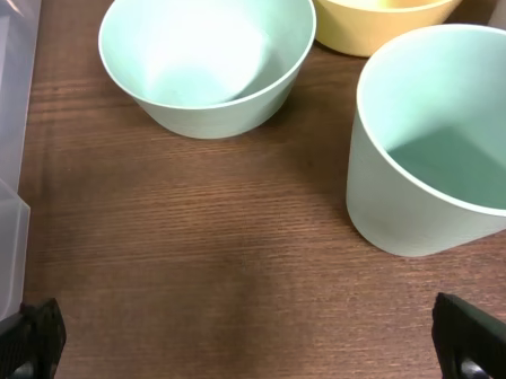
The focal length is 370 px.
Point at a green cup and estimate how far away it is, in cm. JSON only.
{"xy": [476, 155], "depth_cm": 16.7}
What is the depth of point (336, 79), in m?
0.234
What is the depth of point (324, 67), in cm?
24.0
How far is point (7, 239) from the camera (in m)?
0.194
